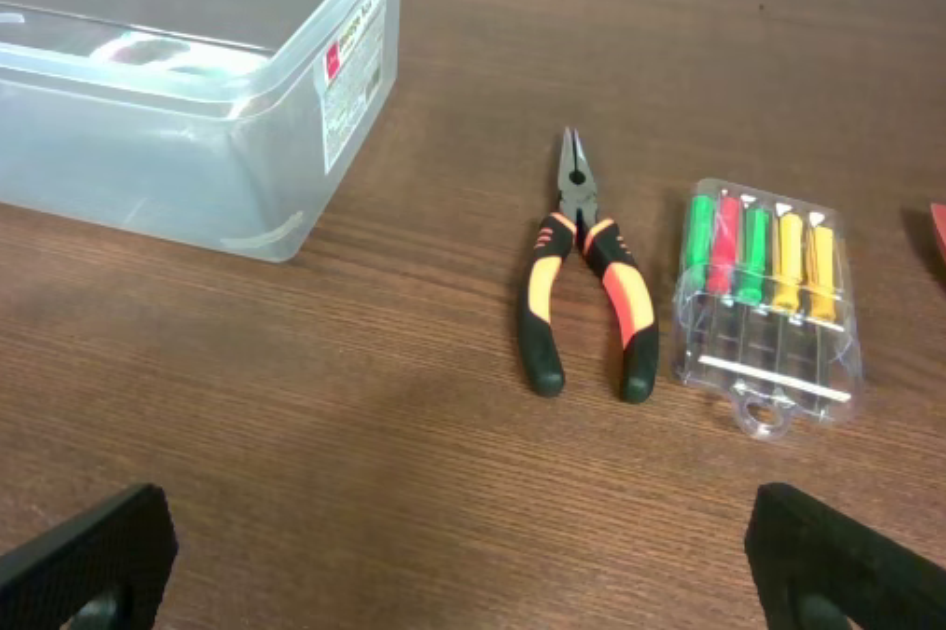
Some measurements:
- Would cropping away the right half of this picture keep the container at (767, 351) in view?
- No.
- Of left or right, which half of the picture contains the container at (767, 351)?
- Right.
